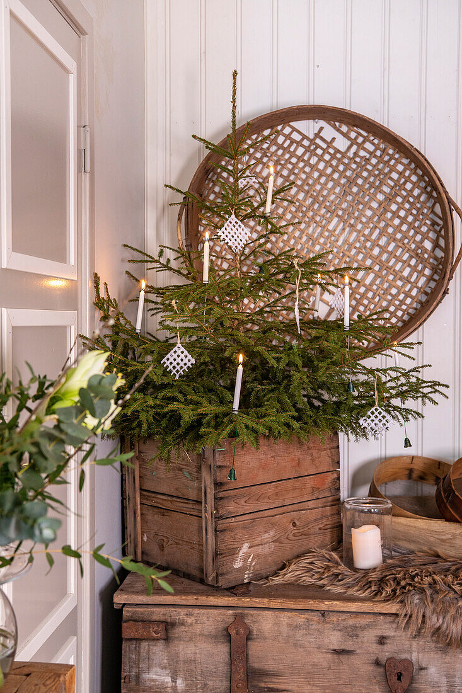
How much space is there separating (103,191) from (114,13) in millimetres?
467

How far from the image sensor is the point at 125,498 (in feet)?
4.54

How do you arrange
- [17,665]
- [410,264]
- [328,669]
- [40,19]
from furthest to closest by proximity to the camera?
1. [410,264]
2. [328,669]
3. [40,19]
4. [17,665]

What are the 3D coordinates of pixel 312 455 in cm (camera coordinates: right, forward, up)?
(20, 135, -27)

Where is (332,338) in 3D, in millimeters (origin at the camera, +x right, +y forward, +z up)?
(213, 1153, 17)

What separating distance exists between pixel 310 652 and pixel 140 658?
0.36 meters

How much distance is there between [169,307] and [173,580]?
0.62 meters

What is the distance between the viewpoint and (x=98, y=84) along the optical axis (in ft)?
4.09

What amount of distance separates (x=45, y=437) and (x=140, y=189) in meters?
1.31

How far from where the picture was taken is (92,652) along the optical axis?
1.22 m

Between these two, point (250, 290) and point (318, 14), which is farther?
point (318, 14)

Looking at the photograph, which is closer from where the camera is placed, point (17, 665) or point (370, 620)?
point (17, 665)

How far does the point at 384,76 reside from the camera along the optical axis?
5.31 feet

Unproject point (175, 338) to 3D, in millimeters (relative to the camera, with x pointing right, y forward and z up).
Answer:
(-170, 1682, 24)

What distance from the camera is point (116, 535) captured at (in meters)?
1.38

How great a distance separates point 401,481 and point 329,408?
19.3 inches

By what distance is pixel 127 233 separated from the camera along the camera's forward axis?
1503 millimetres

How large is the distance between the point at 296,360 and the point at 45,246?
539mm

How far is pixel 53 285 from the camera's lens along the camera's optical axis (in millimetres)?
1011

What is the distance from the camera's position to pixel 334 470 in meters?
1.41

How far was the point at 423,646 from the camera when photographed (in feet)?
3.70

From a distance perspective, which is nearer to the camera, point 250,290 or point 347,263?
point 250,290

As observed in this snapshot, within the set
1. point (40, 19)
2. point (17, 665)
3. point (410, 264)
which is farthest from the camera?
point (410, 264)
